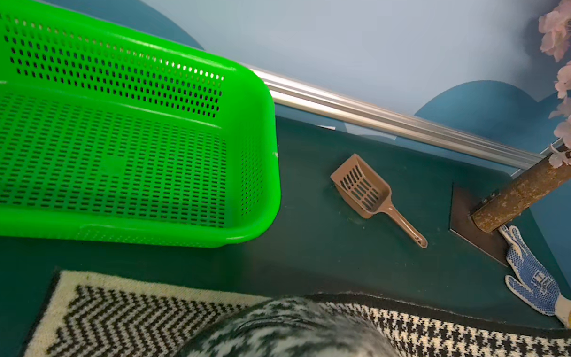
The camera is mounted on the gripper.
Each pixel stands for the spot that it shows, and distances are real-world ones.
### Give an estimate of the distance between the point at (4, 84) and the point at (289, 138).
~35.8 cm

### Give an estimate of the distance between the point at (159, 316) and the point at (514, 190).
~57.7 cm

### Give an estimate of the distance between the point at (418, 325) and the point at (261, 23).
~45.5 cm

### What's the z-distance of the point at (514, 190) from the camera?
~51.2 cm

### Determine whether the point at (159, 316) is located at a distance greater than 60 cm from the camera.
Nope

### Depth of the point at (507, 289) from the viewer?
~51.7 cm

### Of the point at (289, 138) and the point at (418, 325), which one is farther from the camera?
The point at (289, 138)

